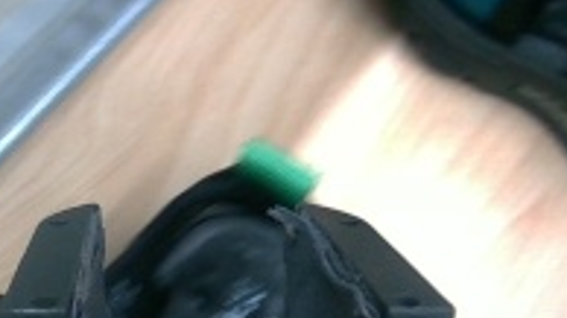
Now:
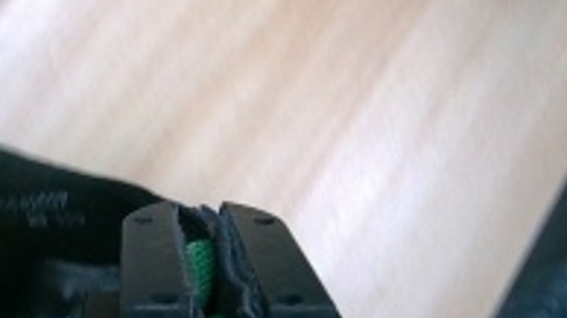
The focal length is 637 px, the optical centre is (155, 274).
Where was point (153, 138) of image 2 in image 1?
out of view
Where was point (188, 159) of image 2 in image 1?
out of view
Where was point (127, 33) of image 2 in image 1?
hidden
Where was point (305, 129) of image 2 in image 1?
out of view
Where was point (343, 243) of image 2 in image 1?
out of view
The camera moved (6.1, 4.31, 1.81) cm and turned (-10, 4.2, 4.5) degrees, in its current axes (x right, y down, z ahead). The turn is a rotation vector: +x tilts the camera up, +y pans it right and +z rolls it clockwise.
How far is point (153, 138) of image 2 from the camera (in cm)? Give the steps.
Same point in image 1: out of view, so can't triangulate
Estimated depth ≈ 22.2 cm
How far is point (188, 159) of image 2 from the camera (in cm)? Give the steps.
Same point in image 1: out of view, so can't triangulate
Estimated depth ≈ 22.3 cm
